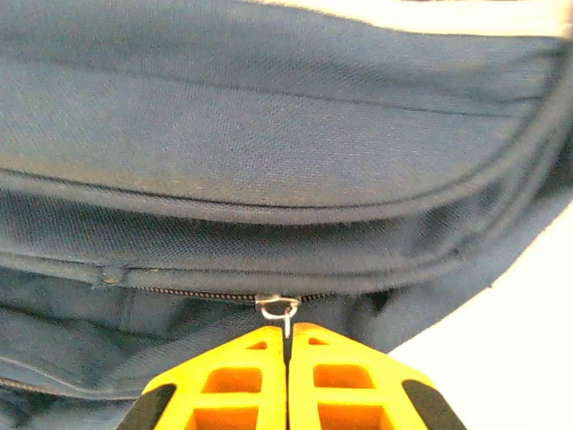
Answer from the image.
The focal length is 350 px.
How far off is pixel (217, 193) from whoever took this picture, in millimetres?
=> About 86 mm.
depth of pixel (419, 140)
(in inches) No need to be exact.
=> Close to 4 in.
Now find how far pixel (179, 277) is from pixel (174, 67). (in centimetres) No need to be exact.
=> Roughly 5 cm in a straight line.
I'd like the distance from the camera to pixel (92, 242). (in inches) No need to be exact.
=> About 4 in.
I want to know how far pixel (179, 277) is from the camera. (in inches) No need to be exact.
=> Roughly 4 in.
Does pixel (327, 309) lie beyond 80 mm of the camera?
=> Yes.
